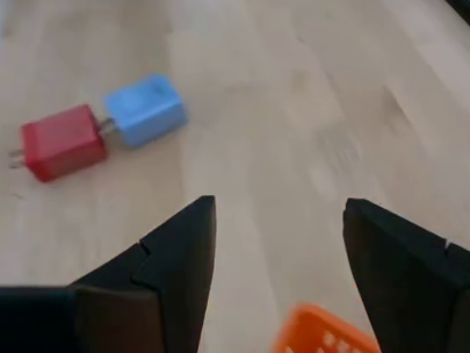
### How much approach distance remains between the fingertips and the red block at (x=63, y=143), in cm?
It's 17.1 cm.

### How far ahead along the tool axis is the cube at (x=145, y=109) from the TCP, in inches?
Approx. 7.7 in.

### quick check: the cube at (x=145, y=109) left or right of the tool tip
Hmm, left.

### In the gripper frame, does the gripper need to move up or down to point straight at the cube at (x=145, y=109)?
Go down.

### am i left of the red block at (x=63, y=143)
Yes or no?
no

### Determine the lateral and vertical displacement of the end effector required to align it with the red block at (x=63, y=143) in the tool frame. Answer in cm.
Shift 14.7 cm left and 4.2 cm down.

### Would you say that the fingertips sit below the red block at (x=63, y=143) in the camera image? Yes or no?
Yes.

